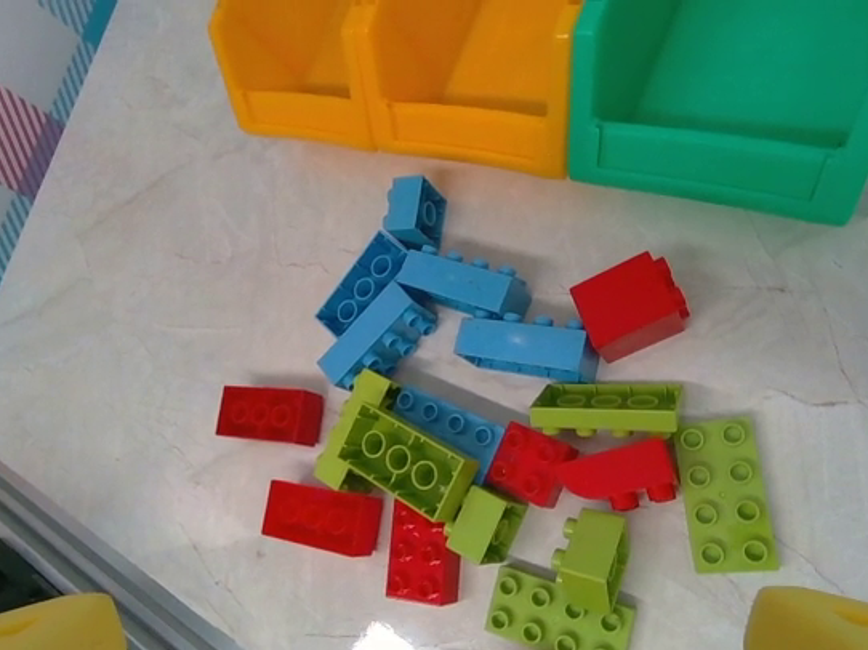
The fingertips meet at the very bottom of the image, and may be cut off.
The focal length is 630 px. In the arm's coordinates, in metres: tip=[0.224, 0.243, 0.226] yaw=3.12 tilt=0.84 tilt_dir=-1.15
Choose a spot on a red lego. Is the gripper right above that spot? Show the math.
Red lego: pixel (630, 304)
Spot straight below the gripper: (643, 584)
Offset right in the image ~ 0.010 m, after correcting for the viewing angle (in raw pixels, the point is left of the landing spot)
Offset up in the image ~ 0.118 m
Image right, in the arm's axes = (cos(yaw), sin(yaw)) = (cos(3.12), sin(3.12)) = (-1.000, 0.022)
Image up, in the arm's axes = (-sin(yaw), cos(yaw)) = (-0.022, -1.000)
Move = offset right * image right + offset up * image up = 0.010 * (-1.000, 0.022) + 0.118 * (-0.022, -1.000) = (-0.013, -0.118) m
Goal = tip + move = (0.224, 0.243) + (-0.013, -0.118) = (0.211, 0.125) m
Length of the move = sqrt((-0.013)**2 + (-0.118)**2) = 0.119 m
Lined up (within 0.02 m)? 0.119 >= 0.02, so no
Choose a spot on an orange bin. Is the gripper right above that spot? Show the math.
Orange bin: pixel (281, 48)
Spot straight below the gripper: (643, 584)
Offset right in the image ~ -0.194 m
Offset up in the image ~ 0.346 m
Image right, in the arm's axes = (cos(yaw), sin(yaw)) = (cos(3.12), sin(3.12)) = (-1.000, 0.022)
Image up, in the arm's axes = (-sin(yaw), cos(yaw)) = (-0.022, -1.000)
Move = offset right * image right + offset up * image up = -0.194 * (-1.000, 0.022) + 0.346 * (-0.022, -1.000) = (0.186, -0.350) m
Goal = tip + move = (0.224, 0.243) + (0.186, -0.350) = (0.410, -0.107) m
Length of the move = sqrt(0.186**2 + (-0.350)**2) = 0.396 m
Lined up (within 0.02 m)? 0.396 >= 0.02, so no
